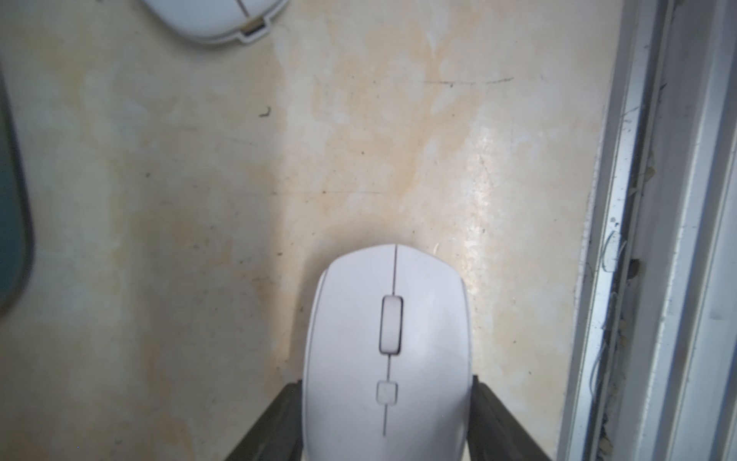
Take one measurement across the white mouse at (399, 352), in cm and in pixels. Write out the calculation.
Physical span: about 5.1 cm
Edges: (305, 352), (471, 352)
Span in pixels = 471 - 305 = 166 px
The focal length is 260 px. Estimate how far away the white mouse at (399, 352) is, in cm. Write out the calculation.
Depth = focal length * physical span / span in pixels = 260 * 5.1 / 166 = 8.0 cm
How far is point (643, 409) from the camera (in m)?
0.120
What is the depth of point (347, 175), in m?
0.101
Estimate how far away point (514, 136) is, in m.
0.104
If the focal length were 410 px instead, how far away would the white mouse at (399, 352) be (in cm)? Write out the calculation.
Depth = focal length * physical span / span in pixels = 410 * 5.1 / 166 = 12.6 cm
